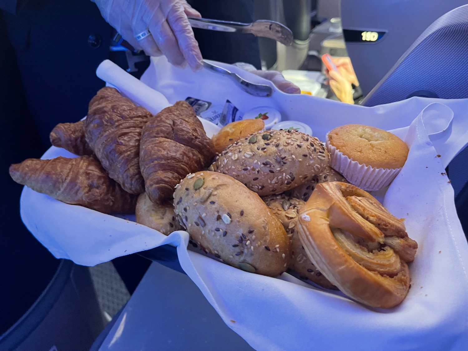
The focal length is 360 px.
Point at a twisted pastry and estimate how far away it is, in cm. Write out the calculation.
Position in the image: (357, 244)
Edges: (313, 192), (403, 298)
Apparent size = √((403 − 313)² + (298 − 192)²) = 139 px
Physical size ≈ 9.3 cm
Depth = focal length × physical size / apparent size = 360 × 9.3 / 139 = 24.1 cm
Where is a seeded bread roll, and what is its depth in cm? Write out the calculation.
Position in the image: (273, 160)
Edges: (210, 166), (327, 156)
Apparent size = √((327 − 210)² + (166 − 156)²) = 117 px
Physical size ≈ 10.1 cm
Depth = focal length × physical size / apparent size = 360 × 10.1 / 117 = 31.1 cm
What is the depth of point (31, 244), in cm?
44.0
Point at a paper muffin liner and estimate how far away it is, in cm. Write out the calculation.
Position in the image: (360, 171)
Edges: (330, 157), (389, 183)
Apparent size = √((389 − 330)² + (183 − 157)²) = 64 px
Physical size ≈ 6.1 cm
Depth = focal length × physical size / apparent size = 360 × 6.1 / 64 = 34.3 cm
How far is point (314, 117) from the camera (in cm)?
42.7
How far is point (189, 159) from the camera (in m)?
0.337
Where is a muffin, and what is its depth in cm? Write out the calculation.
Position in the image: (366, 155)
Edges: (326, 141), (402, 166)
Apparent size = √((402 − 326)² + (166 − 141)²) = 80 px
Physical size ≈ 7.6 cm
Depth = focal length × physical size / apparent size = 360 × 7.6 / 80 = 34.2 cm
